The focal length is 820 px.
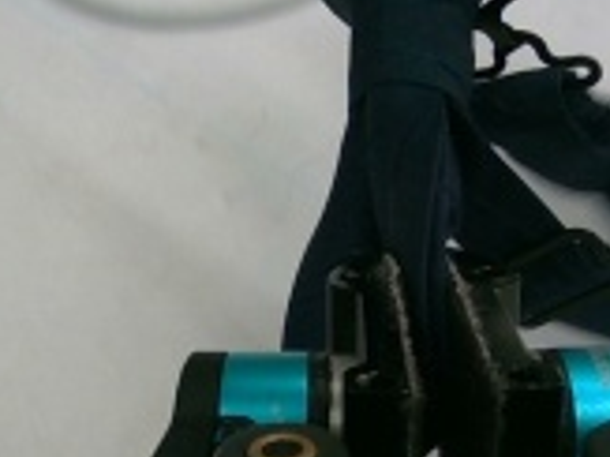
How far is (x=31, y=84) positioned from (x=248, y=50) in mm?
63

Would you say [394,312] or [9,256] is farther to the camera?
[9,256]

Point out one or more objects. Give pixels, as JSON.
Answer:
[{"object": "bow tie", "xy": [402, 84]}]

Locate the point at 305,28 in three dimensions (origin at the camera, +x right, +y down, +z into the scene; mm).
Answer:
(0, -57, 238)

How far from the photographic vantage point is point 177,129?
0.22 metres

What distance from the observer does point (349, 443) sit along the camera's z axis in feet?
0.26

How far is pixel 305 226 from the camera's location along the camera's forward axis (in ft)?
0.65

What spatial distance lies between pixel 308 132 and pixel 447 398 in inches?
5.19

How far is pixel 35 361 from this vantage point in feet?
0.61

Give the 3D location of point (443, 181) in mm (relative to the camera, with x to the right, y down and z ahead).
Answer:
(17, -6, 99)

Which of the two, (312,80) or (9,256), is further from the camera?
(312,80)

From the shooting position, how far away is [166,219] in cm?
20.5

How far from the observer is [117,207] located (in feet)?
0.69

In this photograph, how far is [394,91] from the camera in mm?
102

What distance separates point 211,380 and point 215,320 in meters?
0.10

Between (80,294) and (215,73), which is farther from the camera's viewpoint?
(215,73)

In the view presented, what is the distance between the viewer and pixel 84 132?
226mm
